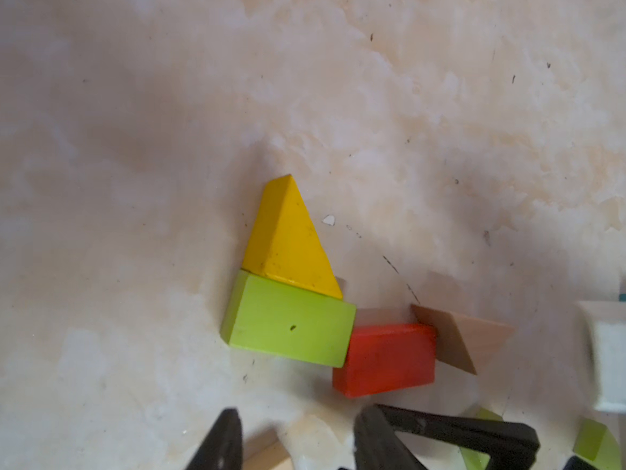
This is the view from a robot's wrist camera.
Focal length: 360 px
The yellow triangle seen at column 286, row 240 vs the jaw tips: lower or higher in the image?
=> higher
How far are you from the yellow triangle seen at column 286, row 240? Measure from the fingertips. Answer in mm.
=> 70 millimetres
